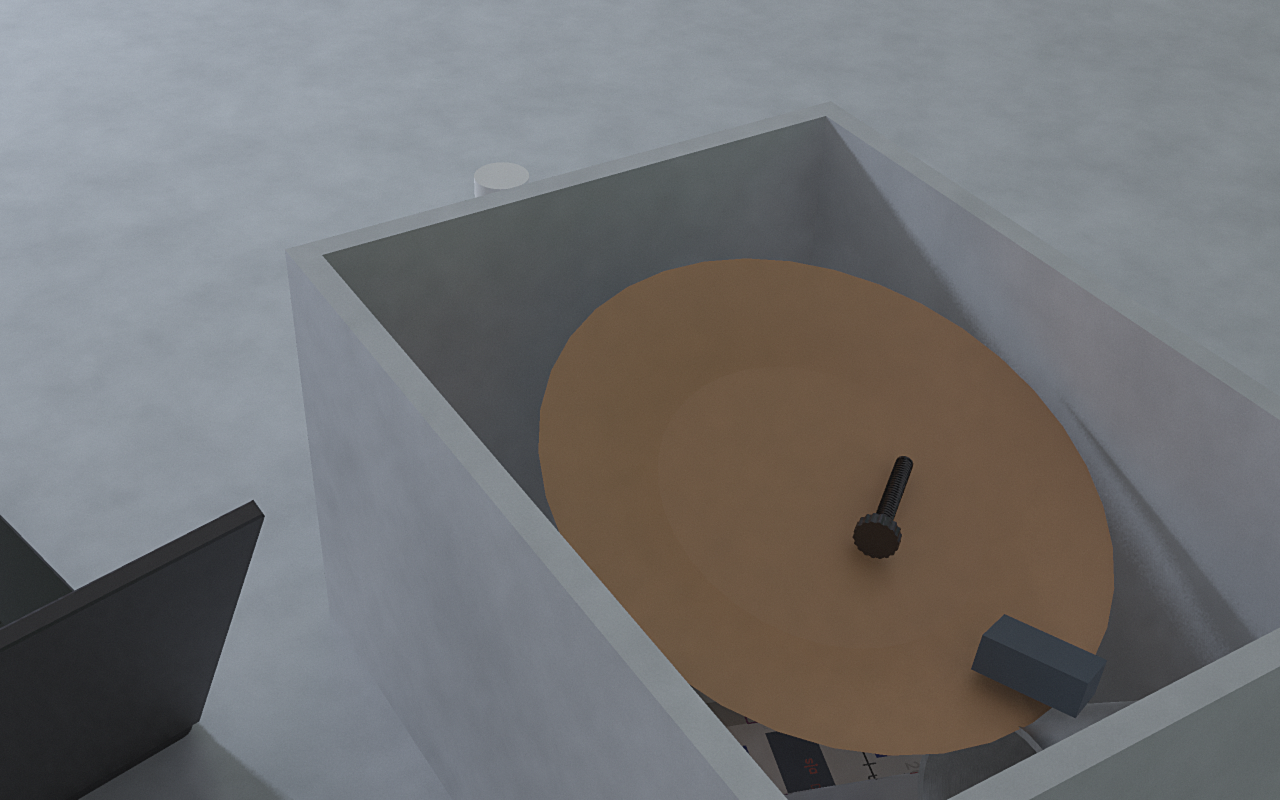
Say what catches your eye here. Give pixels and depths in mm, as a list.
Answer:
- bolt (881, 524): 665 mm
- block (1039, 665): 622 mm

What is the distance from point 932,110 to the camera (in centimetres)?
134.0

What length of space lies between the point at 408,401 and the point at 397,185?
60.7 centimetres

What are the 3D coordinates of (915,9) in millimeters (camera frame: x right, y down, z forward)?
(250, -355, 1503)

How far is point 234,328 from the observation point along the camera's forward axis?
1.07m

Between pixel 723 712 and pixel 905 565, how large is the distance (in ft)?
0.44

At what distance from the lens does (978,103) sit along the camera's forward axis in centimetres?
135.2

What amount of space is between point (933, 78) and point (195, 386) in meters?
0.69

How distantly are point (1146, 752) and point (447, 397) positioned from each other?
0.40 meters

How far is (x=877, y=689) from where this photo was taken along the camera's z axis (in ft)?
2.06

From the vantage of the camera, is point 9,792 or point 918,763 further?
point 918,763

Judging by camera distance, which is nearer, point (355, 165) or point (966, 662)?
point (966, 662)

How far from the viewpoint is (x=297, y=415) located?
0.99 m

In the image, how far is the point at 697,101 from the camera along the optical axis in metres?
1.34

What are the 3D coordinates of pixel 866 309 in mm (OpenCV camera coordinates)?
(104, -41, 758)

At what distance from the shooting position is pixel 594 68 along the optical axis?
1389 mm

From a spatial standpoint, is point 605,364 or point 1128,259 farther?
point 1128,259

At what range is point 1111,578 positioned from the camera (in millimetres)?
689
